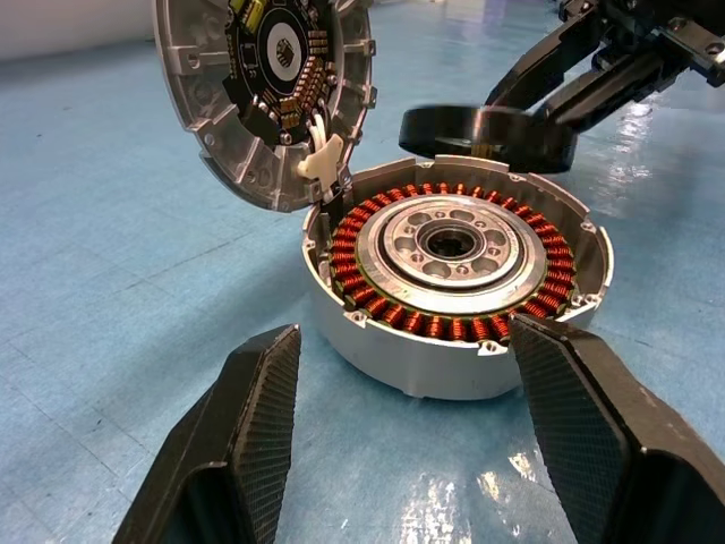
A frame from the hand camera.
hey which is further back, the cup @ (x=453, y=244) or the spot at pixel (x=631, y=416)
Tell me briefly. The cup @ (x=453, y=244) is the more distant one.
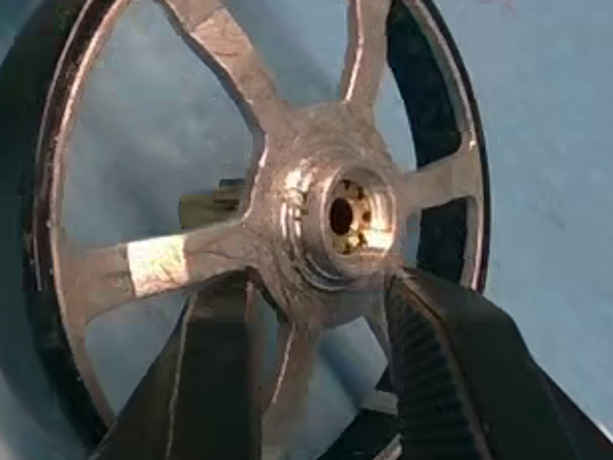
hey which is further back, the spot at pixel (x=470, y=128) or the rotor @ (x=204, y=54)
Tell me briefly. The spot at pixel (x=470, y=128) is the more distant one.
